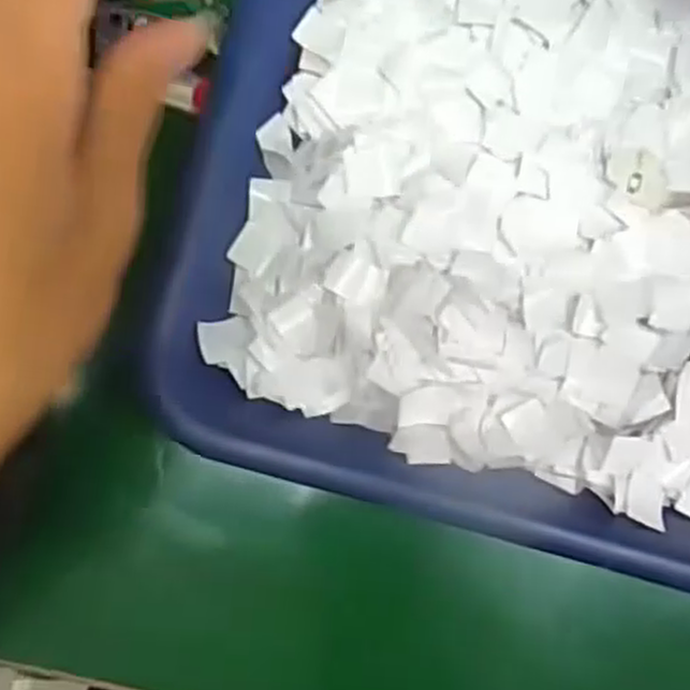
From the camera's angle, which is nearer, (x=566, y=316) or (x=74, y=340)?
(x=74, y=340)

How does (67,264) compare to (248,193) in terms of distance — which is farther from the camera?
(248,193)

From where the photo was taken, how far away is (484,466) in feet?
0.948

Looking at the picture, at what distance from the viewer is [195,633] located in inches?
21.65

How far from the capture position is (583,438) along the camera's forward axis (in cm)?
29.7

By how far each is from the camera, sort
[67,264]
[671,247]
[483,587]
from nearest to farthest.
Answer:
1. [67,264]
2. [671,247]
3. [483,587]

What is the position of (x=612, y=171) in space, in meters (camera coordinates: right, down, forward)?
(0.099, -0.064, 0.302)

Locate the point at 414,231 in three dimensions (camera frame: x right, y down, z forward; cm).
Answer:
(2.6, -4.0, 29.6)

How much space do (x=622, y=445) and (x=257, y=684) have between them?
363 millimetres

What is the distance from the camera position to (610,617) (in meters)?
0.512

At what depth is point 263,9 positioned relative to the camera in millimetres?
295

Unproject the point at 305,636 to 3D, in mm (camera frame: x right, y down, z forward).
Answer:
(-26, 200, 565)

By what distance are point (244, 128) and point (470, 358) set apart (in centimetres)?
11.4

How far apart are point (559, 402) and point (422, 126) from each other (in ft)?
0.370

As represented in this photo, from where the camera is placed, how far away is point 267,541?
0.571 m

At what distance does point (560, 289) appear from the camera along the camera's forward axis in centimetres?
30.2

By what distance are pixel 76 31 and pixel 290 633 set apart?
46.3 cm

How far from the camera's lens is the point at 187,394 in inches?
11.15

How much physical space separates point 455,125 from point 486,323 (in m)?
0.075

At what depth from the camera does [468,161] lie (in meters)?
0.302

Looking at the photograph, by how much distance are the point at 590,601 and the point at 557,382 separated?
28.2 cm

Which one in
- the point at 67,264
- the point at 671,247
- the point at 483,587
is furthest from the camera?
the point at 483,587

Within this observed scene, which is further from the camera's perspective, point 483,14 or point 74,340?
point 483,14
